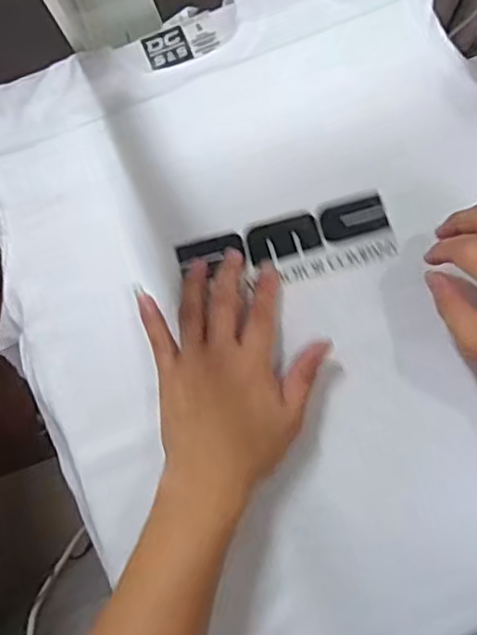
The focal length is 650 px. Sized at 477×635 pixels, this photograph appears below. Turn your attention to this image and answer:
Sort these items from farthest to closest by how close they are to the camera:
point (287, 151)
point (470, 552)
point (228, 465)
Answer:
1. point (287, 151)
2. point (470, 552)
3. point (228, 465)

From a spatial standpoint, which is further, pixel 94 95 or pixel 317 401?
pixel 94 95

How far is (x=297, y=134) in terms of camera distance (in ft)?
1.733

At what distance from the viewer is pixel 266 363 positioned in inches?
18.04

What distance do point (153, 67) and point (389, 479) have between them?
394 mm

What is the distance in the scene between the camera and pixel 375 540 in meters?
0.485

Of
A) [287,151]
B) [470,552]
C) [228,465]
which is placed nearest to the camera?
[228,465]

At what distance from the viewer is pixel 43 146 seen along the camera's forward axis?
54.3cm

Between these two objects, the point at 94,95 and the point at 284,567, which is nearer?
the point at 284,567

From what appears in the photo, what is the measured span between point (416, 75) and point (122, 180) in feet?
0.853

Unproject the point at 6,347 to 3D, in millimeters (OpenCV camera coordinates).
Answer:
(-193, 22, 560)

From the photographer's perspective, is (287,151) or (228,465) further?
(287,151)

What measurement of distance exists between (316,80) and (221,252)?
0.563ft

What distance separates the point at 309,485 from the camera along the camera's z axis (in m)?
0.486

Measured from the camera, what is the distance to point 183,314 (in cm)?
48.6

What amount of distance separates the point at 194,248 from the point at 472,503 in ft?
0.929

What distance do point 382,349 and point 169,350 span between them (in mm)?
159

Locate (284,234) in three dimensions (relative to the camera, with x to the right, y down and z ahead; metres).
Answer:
(0.038, -0.068, 0.515)

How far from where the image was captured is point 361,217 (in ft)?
1.674

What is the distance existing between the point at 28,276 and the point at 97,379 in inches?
3.98

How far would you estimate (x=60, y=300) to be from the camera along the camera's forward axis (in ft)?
1.698

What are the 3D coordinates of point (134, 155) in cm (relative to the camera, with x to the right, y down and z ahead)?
(-8.5, -13.6, 53.3)

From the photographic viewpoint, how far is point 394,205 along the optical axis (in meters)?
0.509
